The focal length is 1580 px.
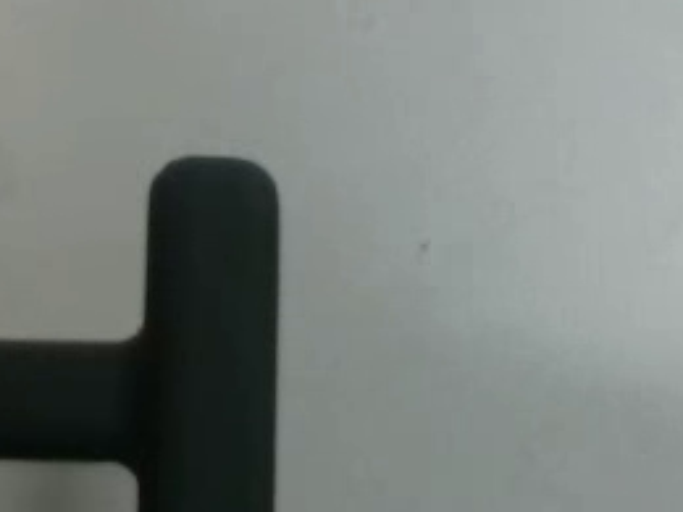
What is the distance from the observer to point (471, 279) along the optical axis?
9.74 inches

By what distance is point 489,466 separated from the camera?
24.1 centimetres

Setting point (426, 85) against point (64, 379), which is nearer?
point (64, 379)

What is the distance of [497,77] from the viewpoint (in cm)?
25.6

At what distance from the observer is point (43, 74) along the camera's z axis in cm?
25.1

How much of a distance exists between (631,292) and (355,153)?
0.05 metres

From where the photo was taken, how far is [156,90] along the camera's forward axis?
25.2 cm

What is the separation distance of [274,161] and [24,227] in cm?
4.0

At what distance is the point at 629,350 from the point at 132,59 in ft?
0.29

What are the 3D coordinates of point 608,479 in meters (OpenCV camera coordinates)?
(0.040, 0.034, 0.241)

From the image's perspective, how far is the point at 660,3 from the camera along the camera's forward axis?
0.26 meters

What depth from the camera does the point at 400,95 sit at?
254 millimetres

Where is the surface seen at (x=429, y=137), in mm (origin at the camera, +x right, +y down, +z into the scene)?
(14, -18, 253)

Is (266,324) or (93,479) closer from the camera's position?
(266,324)

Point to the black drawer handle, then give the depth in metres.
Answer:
(208, 479), 0.139 metres

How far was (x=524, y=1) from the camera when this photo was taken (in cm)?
25.9

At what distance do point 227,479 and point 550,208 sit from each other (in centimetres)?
12.2
